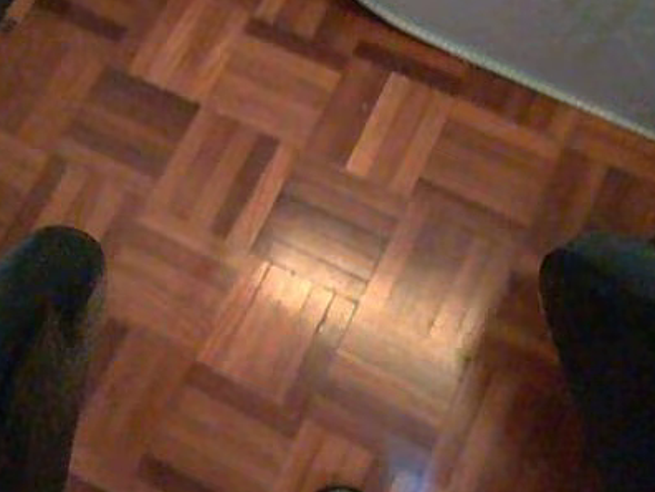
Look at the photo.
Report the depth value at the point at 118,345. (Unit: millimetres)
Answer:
655 millimetres
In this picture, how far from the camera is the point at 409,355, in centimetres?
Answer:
66.3 centimetres
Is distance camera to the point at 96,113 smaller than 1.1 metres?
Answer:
yes
